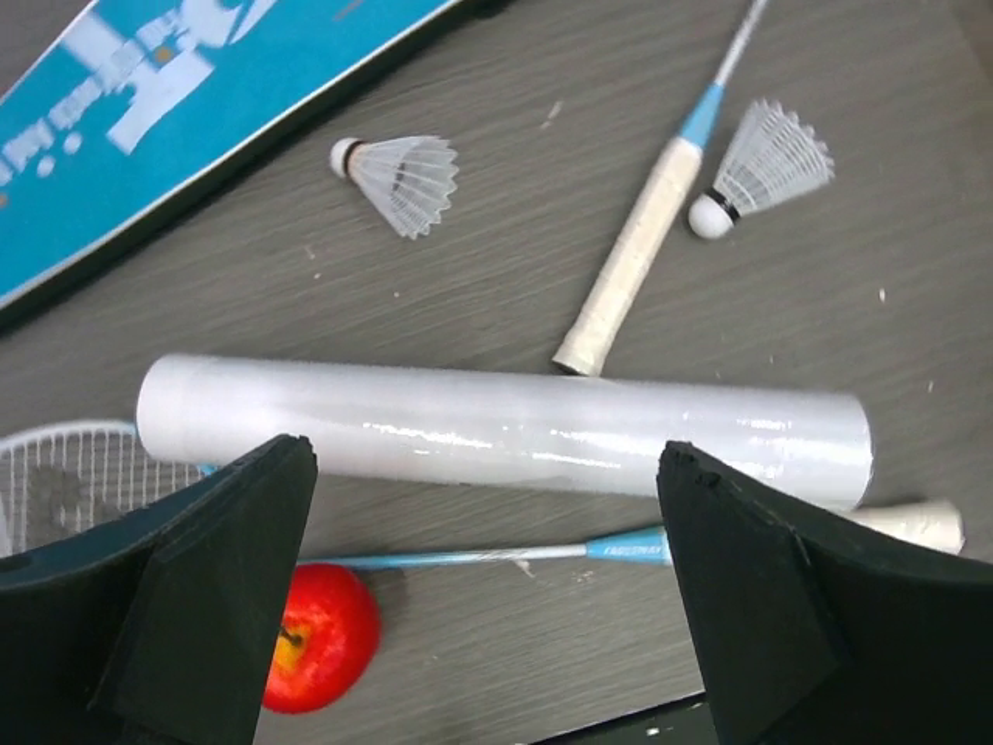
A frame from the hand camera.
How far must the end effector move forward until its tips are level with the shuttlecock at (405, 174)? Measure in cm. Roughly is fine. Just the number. 27
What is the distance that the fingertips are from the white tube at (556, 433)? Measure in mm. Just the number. 178
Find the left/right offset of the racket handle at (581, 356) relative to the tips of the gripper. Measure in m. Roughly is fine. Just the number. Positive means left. -0.05
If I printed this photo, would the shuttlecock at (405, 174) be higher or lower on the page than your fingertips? higher
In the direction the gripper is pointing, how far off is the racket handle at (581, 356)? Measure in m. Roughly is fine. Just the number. 0.16
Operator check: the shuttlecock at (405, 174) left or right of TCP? left
